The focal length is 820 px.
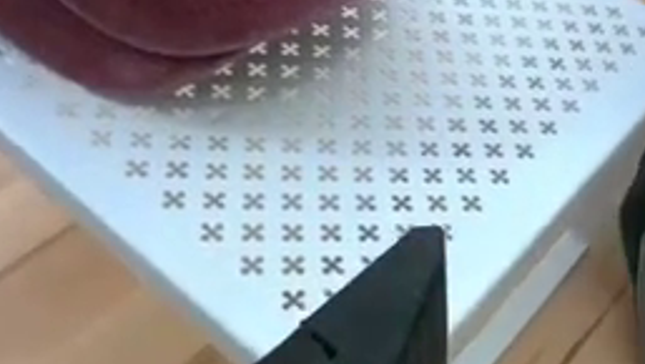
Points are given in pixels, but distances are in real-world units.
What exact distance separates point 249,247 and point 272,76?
7.0 cm

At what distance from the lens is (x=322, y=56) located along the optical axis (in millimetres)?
295

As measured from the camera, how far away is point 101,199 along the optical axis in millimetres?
249

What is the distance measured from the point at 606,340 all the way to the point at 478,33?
19.0 centimetres

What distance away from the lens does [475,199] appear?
0.26m

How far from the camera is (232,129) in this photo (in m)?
0.27

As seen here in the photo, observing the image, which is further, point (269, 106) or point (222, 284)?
point (269, 106)

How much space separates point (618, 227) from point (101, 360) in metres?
0.27

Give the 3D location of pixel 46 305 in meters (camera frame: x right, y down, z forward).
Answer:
(-0.120, 0.054, 0.398)

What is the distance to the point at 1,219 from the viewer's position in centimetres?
42.5

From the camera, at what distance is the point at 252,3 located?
0.805 ft

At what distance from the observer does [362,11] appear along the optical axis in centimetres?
31.1

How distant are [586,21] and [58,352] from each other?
0.27m

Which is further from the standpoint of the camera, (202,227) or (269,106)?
(269,106)

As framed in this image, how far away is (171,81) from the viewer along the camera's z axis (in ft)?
0.89

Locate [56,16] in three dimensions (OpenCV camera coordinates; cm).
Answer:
(-7.9, -5.1, 26.4)

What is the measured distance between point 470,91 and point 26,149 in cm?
14.4

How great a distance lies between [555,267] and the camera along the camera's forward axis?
1.403 ft

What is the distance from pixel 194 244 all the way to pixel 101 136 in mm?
49

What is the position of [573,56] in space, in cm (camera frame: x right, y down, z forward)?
(9.8, -4.9, 30.7)
